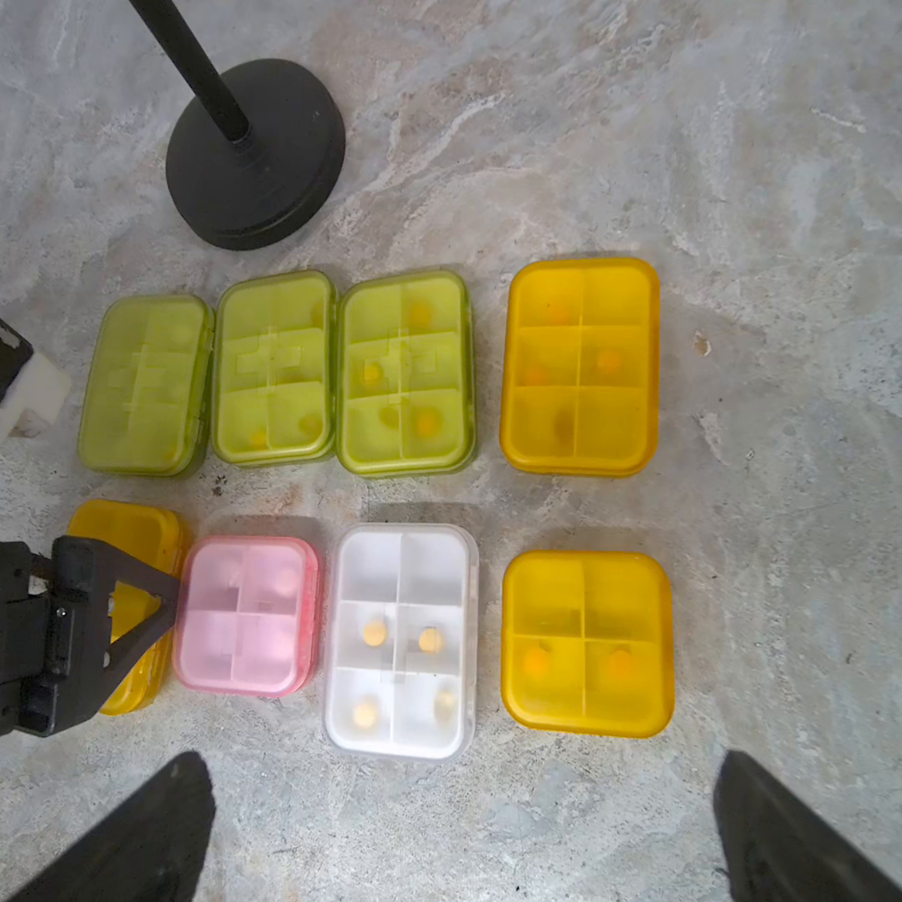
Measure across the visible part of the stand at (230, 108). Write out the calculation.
Real size ≈ 10.1 cm
Opposite edges: (177, 121), (326, 87)
Apparent size = √((326 − 177)² + (121 − 87)²) = 153 px
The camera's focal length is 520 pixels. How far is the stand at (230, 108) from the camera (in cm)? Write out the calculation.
Depth = focal length × real size / apparent size = 520 × 10.1 / 153 = 34.3 cm
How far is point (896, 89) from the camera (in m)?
0.262
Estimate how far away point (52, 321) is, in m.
0.344
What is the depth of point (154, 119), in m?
0.363
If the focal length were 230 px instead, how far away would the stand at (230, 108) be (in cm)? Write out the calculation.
Depth = focal length × real size / apparent size = 230 × 10.1 / 153 = 15.2 cm
